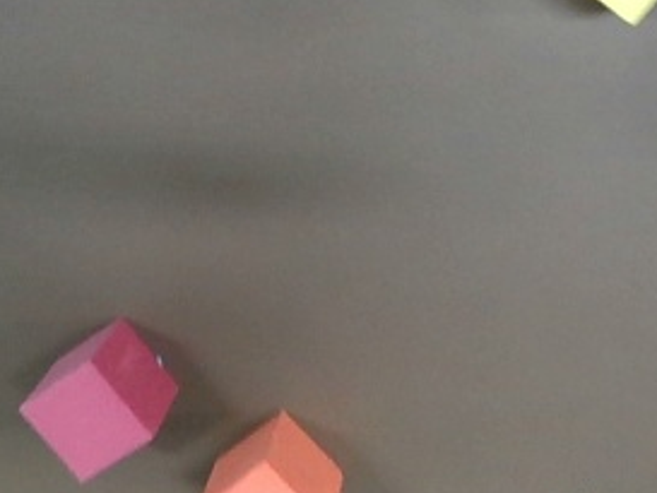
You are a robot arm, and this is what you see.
The spot at pixel (107, 135) lies at roughly 552mm from the camera.
From the lens, the spot at pixel (167, 417) is about 618mm away.
The depth of the spot at pixel (251, 357) is 593mm.
The spot at pixel (83, 431) sits 555mm from the camera.
